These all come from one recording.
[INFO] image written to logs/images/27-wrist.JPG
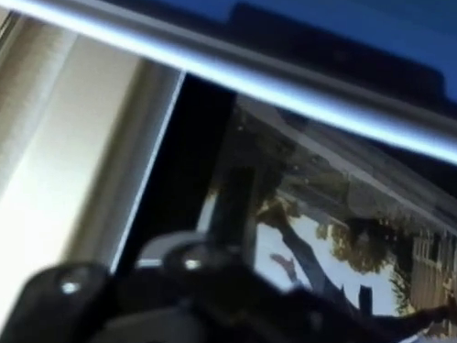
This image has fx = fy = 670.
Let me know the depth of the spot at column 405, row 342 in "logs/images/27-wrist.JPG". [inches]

10.3 in

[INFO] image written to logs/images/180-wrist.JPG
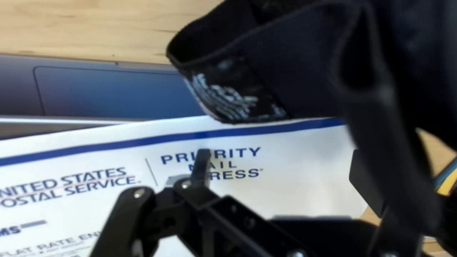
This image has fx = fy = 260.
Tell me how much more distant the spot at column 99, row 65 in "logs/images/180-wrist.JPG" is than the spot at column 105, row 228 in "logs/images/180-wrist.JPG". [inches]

3.8 in

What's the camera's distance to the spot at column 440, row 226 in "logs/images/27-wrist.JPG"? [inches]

11.5 in

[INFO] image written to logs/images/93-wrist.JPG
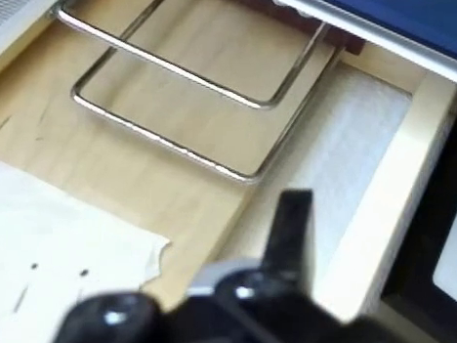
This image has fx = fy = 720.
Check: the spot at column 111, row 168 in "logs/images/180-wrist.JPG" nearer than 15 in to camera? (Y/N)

Y

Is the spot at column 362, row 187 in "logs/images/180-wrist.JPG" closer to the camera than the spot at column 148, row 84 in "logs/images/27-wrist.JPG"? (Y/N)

Y

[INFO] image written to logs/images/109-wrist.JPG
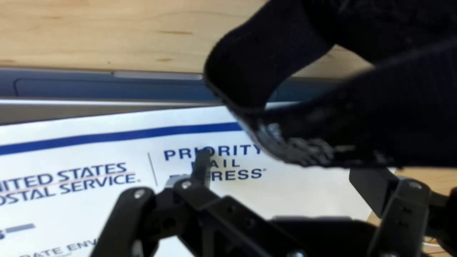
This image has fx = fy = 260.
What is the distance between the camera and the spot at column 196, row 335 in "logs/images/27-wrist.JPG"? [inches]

4.5 in

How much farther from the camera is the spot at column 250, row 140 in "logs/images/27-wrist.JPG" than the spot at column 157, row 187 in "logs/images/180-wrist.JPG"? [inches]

2.8 in

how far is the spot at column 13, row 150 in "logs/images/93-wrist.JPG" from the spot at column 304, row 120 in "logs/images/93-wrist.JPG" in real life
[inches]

8.7 in

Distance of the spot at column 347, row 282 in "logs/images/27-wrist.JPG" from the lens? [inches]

9.9 in

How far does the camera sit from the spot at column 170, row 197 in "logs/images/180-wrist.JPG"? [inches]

4.5 in

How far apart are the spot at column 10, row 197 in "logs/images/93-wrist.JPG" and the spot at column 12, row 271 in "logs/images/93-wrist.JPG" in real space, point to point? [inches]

2.2 in

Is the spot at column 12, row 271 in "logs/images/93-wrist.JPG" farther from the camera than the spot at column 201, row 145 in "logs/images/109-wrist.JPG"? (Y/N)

Y

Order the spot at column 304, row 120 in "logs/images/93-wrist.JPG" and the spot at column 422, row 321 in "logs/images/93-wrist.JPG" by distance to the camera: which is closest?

The spot at column 422, row 321 in "logs/images/93-wrist.JPG"

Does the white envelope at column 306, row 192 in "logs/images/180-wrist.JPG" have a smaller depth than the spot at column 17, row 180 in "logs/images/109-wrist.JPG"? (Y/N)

N

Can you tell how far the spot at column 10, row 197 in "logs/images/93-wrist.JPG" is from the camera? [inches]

20.8 in

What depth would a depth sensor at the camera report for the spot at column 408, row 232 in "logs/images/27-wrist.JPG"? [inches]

11.0 in

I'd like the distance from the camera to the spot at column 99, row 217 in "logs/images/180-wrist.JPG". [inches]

7.1 in

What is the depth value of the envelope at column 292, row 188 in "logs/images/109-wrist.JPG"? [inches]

7.5 in

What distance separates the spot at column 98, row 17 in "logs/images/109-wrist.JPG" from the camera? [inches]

5.9 in

